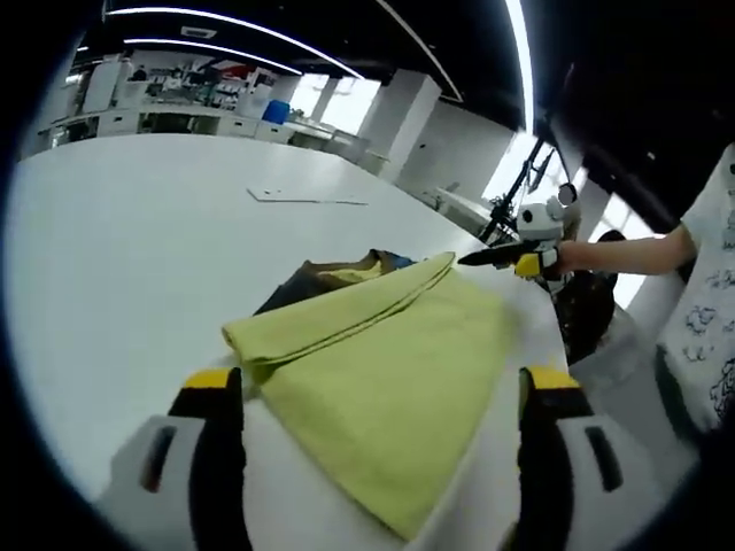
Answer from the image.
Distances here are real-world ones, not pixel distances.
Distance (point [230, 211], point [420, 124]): 477.9cm.
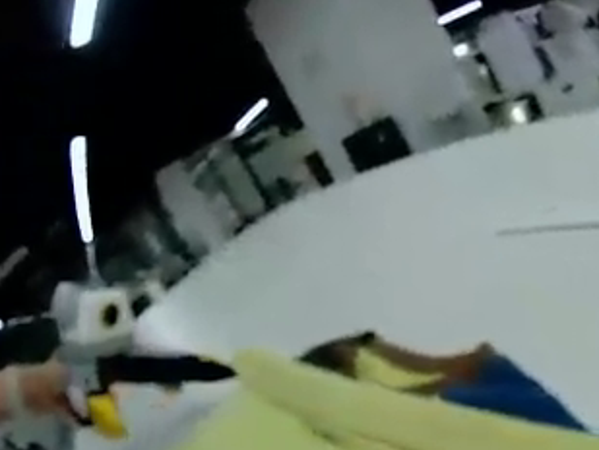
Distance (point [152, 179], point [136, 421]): 564.9cm.
